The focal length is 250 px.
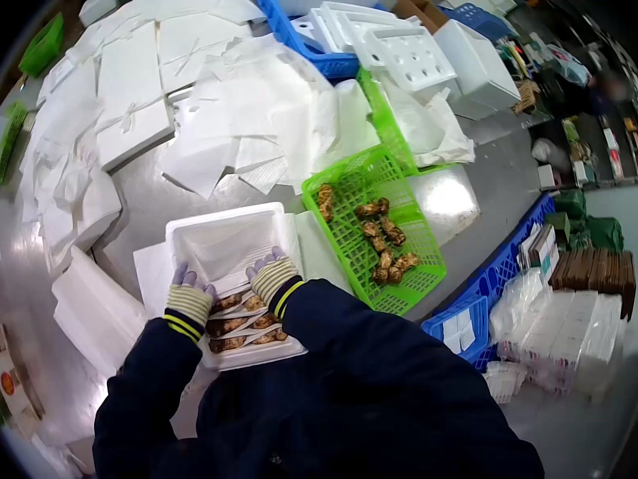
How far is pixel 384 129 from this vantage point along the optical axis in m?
0.564

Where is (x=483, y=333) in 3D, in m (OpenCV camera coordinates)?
(1.193, 0.670, 1.385)

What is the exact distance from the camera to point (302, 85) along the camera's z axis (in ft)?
1.693

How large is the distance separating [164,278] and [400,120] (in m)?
0.634

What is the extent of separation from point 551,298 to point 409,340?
1926 millimetres

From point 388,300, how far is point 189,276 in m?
0.443

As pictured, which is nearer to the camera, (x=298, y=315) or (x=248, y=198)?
(x=298, y=315)

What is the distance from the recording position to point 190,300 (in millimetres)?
362

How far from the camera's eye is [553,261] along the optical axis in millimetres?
1414

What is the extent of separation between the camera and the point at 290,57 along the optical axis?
1.701 feet

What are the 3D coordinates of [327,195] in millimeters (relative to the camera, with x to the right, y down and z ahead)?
(18, -95, 527)

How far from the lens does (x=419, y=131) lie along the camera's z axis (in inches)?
18.47

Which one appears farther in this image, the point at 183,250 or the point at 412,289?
the point at 412,289

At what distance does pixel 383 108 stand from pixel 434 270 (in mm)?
417

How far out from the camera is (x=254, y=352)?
44.1 cm

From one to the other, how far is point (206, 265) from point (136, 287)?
0.679 ft

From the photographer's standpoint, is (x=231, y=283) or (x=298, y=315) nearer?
(x=298, y=315)

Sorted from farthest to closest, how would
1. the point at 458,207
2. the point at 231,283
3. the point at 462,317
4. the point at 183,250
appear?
the point at 462,317 > the point at 458,207 > the point at 231,283 > the point at 183,250

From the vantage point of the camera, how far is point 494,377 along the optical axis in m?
1.288

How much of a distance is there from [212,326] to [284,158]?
0.393 metres

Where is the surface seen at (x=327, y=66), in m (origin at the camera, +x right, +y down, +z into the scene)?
(0.017, -0.462, 0.535)

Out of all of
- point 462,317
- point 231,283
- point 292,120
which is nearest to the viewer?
point 231,283

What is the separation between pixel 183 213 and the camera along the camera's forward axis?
485 mm
